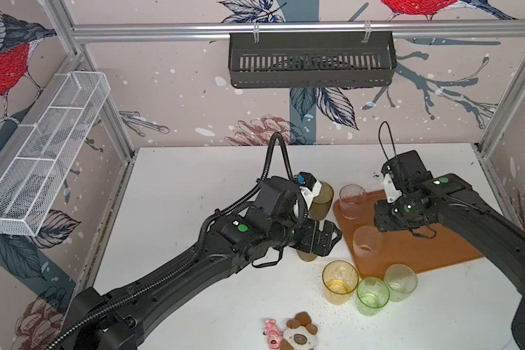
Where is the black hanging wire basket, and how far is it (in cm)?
(365, 58), 95.4 cm
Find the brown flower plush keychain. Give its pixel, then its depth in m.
(299, 335), 0.820 m
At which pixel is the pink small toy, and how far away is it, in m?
(273, 335), 0.818 m
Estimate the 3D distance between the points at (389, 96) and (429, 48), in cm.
17.7
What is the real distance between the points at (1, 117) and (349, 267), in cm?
79.7
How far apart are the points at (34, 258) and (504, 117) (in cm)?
132.7
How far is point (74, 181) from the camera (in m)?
0.99
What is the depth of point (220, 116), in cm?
118.8
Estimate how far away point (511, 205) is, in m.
1.14
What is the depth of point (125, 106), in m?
1.14
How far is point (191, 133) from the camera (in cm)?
121.8
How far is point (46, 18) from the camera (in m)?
0.89
